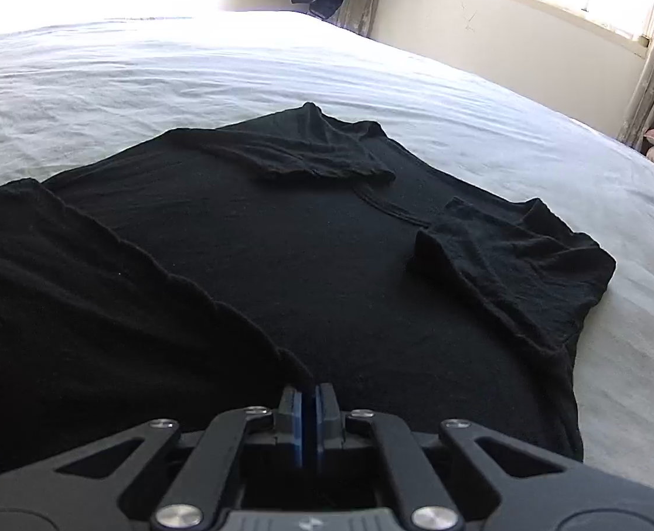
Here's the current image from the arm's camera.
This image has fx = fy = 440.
- Can you measure the point at (23,17) to the point at (57,7), in metres?
- 0.16 m
- Camera-to-point at (23,17) range, in metres?
- 1.22 m
- Checking: how far is the point at (382,235) from my camera right now, in metres?
- 0.28 m
- Please tell me whether the point at (389,305) or the point at (467,48) is farther from the camera.
- the point at (467,48)
- How far into the scene is the point at (363,30), counting from the camera, in metres?
- 2.40 m
- The point at (389,305) to the point at (363,30), how far, in metres?
- 2.63 m
